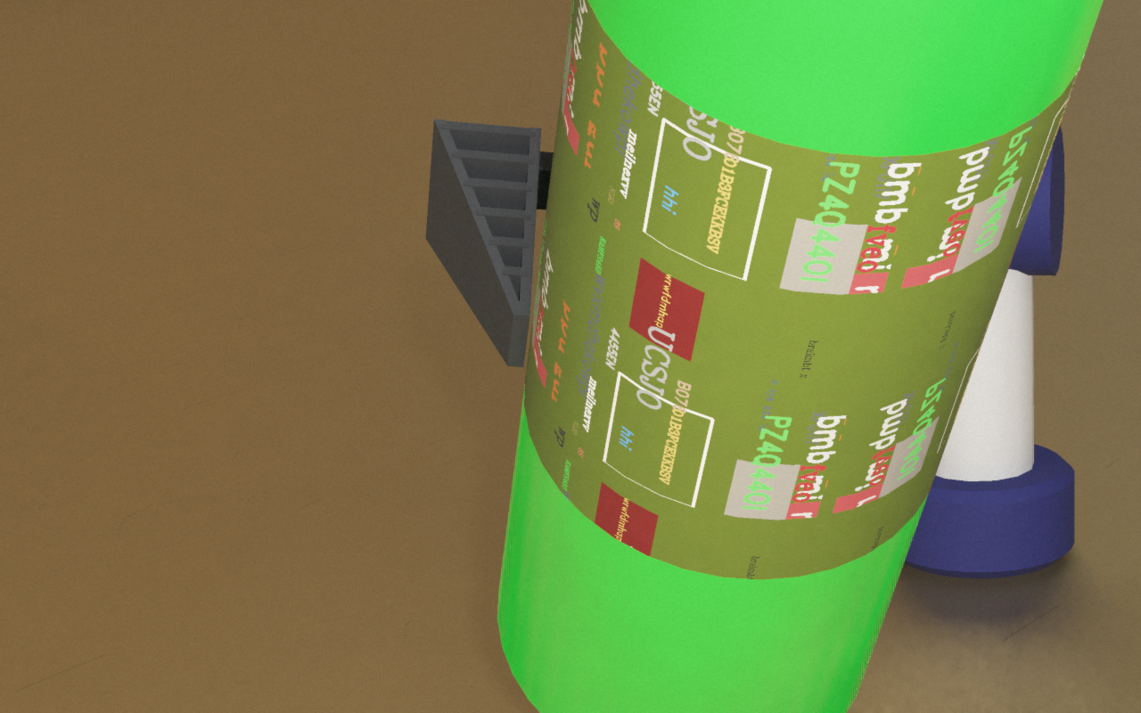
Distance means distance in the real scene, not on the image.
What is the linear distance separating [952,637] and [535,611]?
347mm

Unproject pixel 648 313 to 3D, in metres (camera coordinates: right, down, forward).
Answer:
(0.014, -0.008, 0.396)

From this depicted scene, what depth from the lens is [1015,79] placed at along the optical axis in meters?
0.352

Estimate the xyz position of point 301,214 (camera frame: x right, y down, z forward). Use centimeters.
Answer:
(-19.3, -10.2, 160.9)

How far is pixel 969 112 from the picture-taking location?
1.155ft

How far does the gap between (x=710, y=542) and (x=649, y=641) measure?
39 millimetres

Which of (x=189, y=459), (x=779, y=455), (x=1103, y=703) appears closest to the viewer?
(x=779, y=455)

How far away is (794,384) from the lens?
1.300 ft

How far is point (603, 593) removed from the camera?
458 millimetres

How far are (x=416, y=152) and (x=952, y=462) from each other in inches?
40.59

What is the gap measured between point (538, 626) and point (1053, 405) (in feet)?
2.035

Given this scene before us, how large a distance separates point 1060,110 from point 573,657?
170mm

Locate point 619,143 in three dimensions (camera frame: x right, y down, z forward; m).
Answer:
(0.008, -0.036, 0.377)

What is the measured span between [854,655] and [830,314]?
127 mm

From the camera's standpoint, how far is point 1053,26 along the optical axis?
1.139 feet

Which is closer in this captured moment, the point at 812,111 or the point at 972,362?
the point at 812,111

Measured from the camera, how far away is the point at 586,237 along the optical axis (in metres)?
0.400

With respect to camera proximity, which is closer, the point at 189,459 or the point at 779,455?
the point at 779,455

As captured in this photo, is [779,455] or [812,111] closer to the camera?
[812,111]

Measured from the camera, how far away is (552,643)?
48.5 centimetres

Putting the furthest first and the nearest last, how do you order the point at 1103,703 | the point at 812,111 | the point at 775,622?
1. the point at 1103,703
2. the point at 775,622
3. the point at 812,111

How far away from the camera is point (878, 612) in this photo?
0.480m

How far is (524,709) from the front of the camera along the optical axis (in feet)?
2.492
